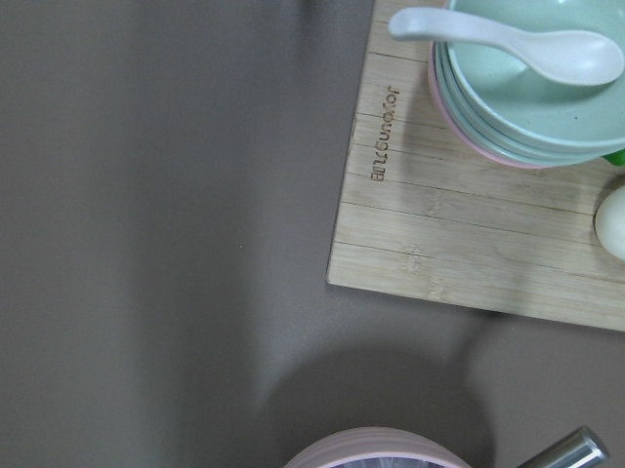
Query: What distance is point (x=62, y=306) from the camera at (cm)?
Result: about 35.9 cm
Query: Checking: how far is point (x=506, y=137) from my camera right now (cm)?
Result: about 24.4 cm
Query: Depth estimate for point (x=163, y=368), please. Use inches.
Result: about 14.3 in
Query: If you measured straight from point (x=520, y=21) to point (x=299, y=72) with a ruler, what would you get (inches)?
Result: about 6.1 in
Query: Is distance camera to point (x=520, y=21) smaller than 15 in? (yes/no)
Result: yes
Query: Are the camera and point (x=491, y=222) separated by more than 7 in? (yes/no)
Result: yes
